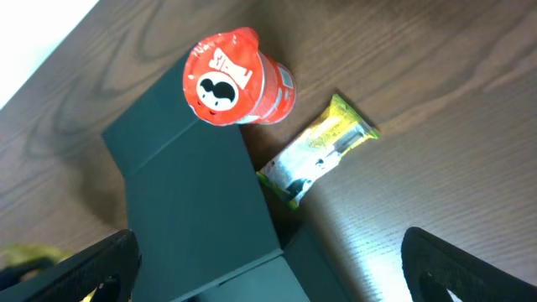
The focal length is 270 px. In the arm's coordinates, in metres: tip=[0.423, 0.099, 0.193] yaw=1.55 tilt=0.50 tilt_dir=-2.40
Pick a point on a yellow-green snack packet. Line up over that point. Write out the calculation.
Yellow-green snack packet: at (340, 130)
Going straight down, the gripper lands at: (335, 170)
Offset right in the image: about 0.006 m
Offset up in the image: about 0.041 m
Image right, in the arm's axes = (cos(yaw), sin(yaw)) = (cos(1.55), sin(1.55)) = (0.021, 1.000)
Image up, in the arm's axes = (-sin(yaw), cos(yaw)) = (-1.000, 0.021)
Move = offset right * image right + offset up * image up = 0.006 * (0.021, 1.000) + 0.041 * (-1.000, 0.021) = (-0.041, 0.007) m
New position = tip + move = (0.423, 0.099) + (-0.041, 0.007) = (0.382, 0.106) m
Distance to move = sqrt((-0.041)^2 + 0.007^2) = 0.042 m
Lined up already (within 0.02 m)? 0.042 >= 0.02, so no
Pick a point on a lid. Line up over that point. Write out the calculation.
Lid: at (222, 74)
Going straight down, the gripper lands at: (335, 170)
Offset right in the image: about -0.076 m
Offset up in the image: about 0.084 m
Image right, in the arm's axes = (cos(yaw), sin(yaw)) = (cos(1.55), sin(1.55)) = (0.021, 1.000)
Image up, in the arm's axes = (-sin(yaw), cos(yaw)) = (-1.000, 0.021)
Move = offset right * image right + offset up * image up = -0.076 * (0.021, 1.000) + 0.084 * (-1.000, 0.021) = (-0.086, -0.074) m
New position = tip + move = (0.423, 0.099) + (-0.086, -0.074) = (0.337, 0.025) m
Distance to move = sqrt((-0.086)^2 + (-0.074)^2) = 0.113 m
Lined up already (within 0.02 m)? 0.113 >= 0.02, so no
